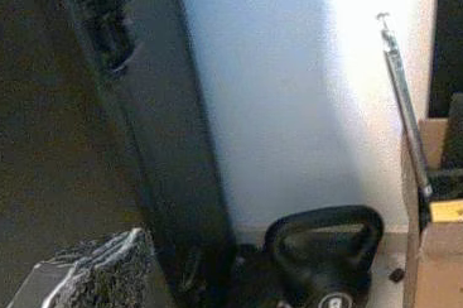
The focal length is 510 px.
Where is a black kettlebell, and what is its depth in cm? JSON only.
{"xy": [326, 266], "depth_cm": 89.6}
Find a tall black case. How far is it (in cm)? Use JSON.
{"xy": [124, 102], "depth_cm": 53.5}
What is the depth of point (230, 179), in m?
1.051
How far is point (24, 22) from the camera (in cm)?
42.9
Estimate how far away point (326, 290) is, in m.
0.897
